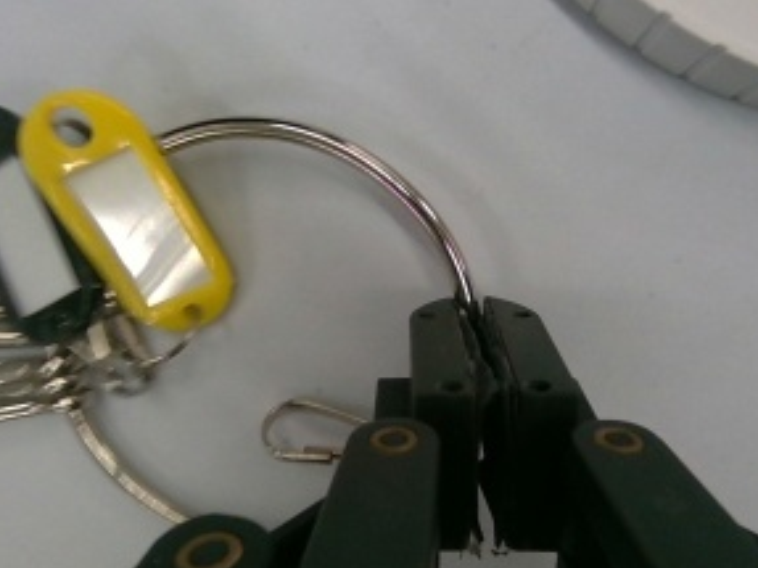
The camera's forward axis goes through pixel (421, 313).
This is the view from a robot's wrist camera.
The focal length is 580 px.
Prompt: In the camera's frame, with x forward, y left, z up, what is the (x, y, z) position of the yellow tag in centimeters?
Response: (10.4, 5.9, 2.7)

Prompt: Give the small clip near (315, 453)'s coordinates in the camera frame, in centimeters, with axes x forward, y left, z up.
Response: (12.1, 2.2, -2.9)

